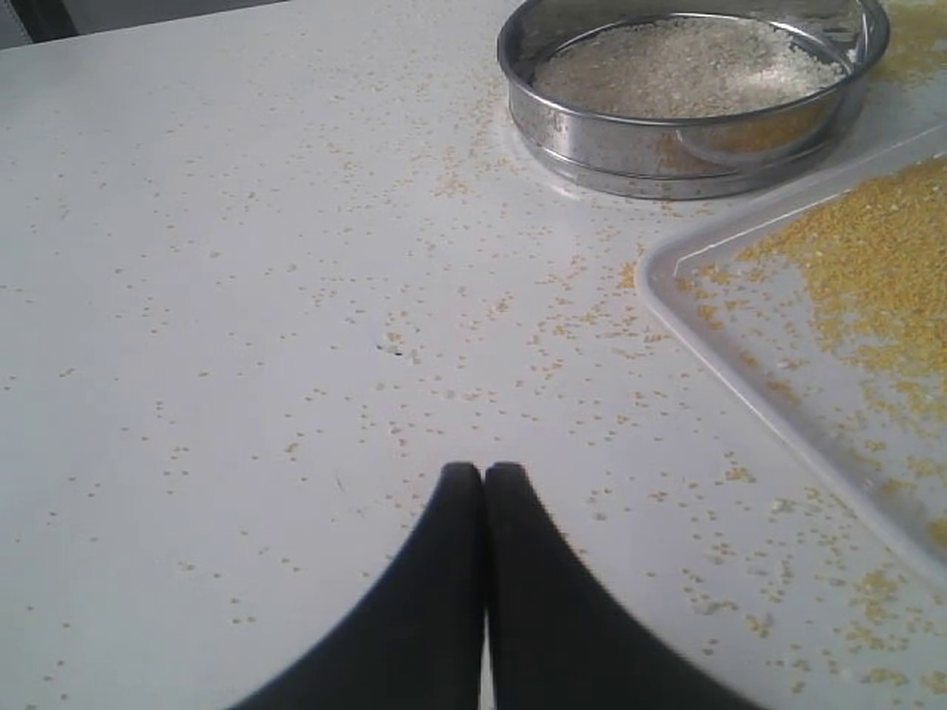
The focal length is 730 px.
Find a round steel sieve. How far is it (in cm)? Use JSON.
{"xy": [694, 92], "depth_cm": 42.7}
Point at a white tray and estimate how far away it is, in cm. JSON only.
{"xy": [696, 289], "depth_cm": 32.4}
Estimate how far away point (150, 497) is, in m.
0.29
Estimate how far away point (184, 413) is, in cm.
31.6
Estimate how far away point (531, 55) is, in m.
0.46
